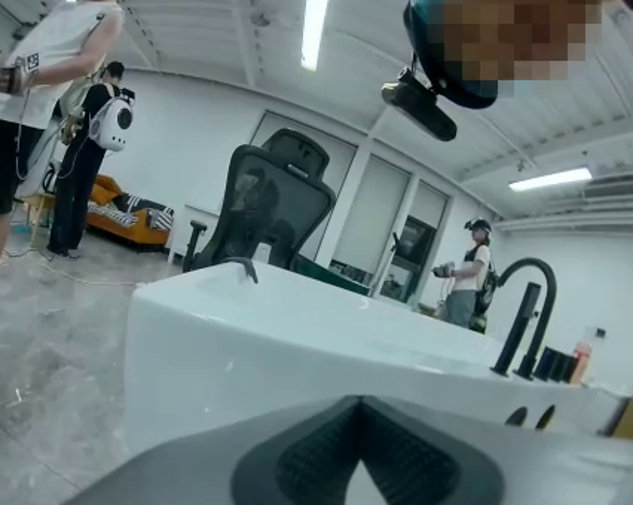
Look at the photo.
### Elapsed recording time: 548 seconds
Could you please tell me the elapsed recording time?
The elapsed recording time is 548 seconds.

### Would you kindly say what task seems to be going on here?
People wearing gear appear to be using hand-held devices in a room, perhaps to record demonstrations, though the exact task isn't clear.

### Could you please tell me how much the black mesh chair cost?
I'm sorry, but the photo can't tell me the price of the chair.

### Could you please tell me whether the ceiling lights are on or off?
They are on.

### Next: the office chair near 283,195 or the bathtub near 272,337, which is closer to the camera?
The bathtub is closer to the camera.

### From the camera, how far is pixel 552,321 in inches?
Estimated at 79.6 inches.

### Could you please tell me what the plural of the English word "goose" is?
The plural of "goose" is "geese".

